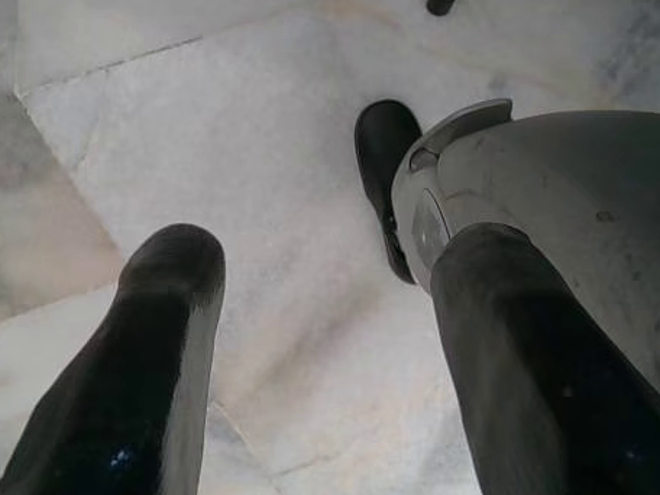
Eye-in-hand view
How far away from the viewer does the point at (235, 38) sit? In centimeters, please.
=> Around 56.2 cm
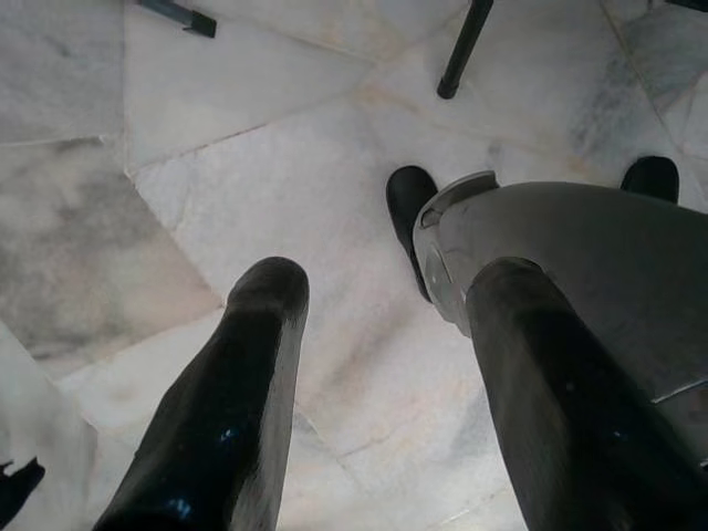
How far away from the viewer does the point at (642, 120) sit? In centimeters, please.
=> Around 55.5 cm
